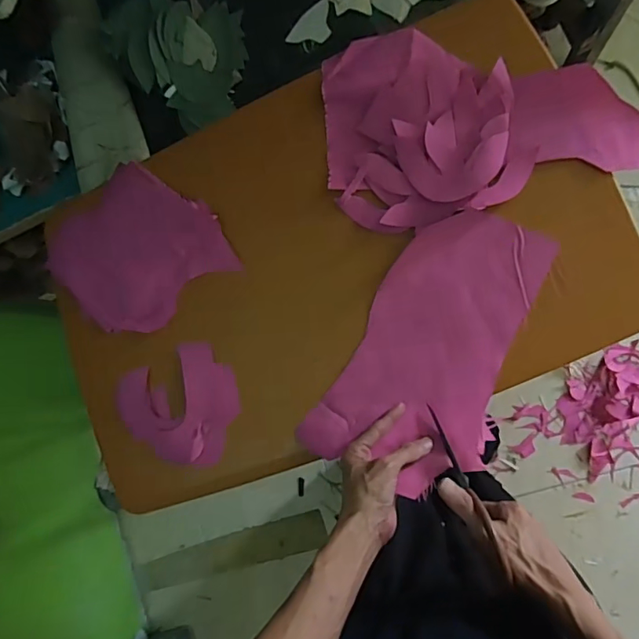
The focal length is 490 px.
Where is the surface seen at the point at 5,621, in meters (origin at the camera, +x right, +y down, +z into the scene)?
(-0.714, 0.685, 1.121)

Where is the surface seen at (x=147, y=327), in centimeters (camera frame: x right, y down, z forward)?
(-24.5, 1.2, 70.3)

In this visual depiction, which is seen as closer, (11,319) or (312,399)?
(312,399)

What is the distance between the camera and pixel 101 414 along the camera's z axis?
67.9 cm

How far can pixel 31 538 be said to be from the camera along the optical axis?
3.838 feet

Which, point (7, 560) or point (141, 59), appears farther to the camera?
point (7, 560)

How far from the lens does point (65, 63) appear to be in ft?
2.55

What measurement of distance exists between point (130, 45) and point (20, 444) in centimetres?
88.7

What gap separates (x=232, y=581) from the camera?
1.39 metres

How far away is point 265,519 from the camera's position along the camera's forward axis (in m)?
1.38

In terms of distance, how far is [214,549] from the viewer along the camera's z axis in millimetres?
1387

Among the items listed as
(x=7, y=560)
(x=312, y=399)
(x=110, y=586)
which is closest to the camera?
(x=312, y=399)

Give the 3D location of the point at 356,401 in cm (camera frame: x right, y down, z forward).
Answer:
(4.5, 10.2, 61.1)

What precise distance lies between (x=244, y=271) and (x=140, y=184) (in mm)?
199

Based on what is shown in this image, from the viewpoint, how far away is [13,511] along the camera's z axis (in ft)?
3.67

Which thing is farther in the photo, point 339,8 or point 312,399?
point 339,8

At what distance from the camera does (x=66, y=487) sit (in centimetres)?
124.4

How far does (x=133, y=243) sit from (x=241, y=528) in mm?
983

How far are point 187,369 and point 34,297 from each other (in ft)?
2.47

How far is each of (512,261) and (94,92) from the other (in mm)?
689

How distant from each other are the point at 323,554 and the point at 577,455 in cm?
98.1

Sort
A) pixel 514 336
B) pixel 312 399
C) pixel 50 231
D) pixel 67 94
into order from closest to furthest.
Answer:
pixel 514 336 < pixel 312 399 < pixel 50 231 < pixel 67 94

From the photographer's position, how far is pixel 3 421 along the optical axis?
109.0 centimetres
